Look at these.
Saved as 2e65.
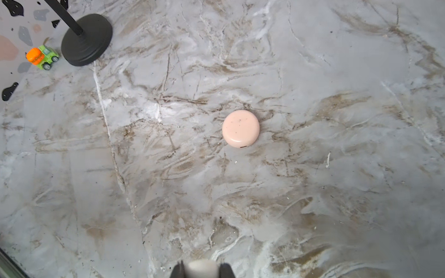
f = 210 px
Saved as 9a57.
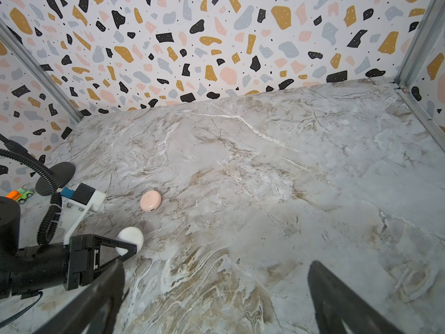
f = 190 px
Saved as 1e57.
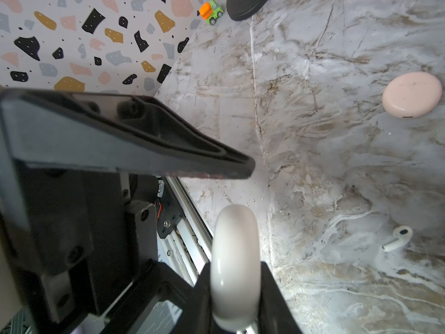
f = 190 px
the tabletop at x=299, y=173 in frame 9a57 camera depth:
41.1 cm
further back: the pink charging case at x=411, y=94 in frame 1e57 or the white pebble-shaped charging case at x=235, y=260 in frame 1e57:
the pink charging case
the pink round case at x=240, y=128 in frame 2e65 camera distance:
28.4 cm
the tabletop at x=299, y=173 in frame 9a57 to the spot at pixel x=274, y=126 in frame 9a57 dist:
16.1 cm
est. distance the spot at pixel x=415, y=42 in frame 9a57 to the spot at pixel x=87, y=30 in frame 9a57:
93.4 cm
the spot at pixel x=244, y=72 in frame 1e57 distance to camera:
36.7 cm
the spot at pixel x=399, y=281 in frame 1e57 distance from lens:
17.7 cm
